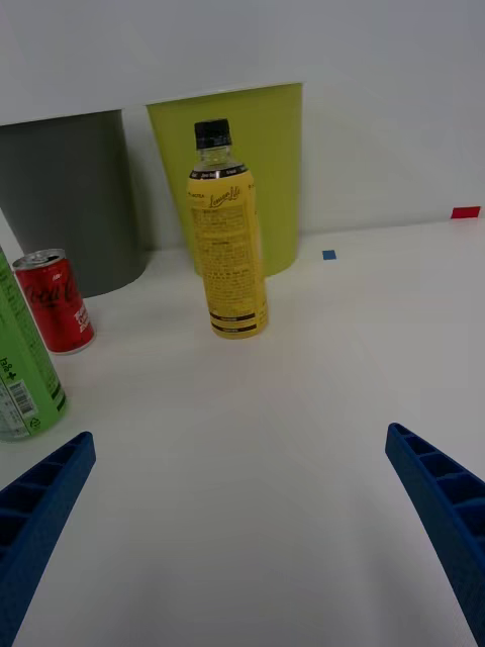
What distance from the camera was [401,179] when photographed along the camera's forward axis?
2.067 feet

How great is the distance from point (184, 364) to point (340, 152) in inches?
17.02

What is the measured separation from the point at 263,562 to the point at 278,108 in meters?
0.435

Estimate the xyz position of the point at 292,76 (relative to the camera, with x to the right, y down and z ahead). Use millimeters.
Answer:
(73, -353, 559)

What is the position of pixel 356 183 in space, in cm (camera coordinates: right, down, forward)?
(18.5, -22.7, 63.5)

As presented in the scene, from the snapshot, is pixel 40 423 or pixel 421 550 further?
pixel 40 423

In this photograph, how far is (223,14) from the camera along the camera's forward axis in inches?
20.60

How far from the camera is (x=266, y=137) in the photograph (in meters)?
0.449

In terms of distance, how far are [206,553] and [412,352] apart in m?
0.249

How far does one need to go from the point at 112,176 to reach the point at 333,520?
470mm

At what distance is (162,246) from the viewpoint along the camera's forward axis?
2.300 ft

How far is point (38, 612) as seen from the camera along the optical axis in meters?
0.208

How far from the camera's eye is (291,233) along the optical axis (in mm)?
550

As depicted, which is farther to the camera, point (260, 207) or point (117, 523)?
point (260, 207)

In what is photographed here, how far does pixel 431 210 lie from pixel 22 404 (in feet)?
2.132

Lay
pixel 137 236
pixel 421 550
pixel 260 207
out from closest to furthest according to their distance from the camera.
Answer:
pixel 421 550 → pixel 260 207 → pixel 137 236

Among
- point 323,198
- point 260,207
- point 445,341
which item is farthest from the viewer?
point 323,198

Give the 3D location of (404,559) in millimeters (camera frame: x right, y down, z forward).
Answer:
(87, 126, 210)

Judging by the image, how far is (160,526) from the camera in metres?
0.243

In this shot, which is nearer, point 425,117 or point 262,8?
point 262,8

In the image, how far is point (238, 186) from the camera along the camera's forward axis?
13.51 inches

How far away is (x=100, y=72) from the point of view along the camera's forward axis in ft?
1.845

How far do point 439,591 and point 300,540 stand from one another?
72 mm
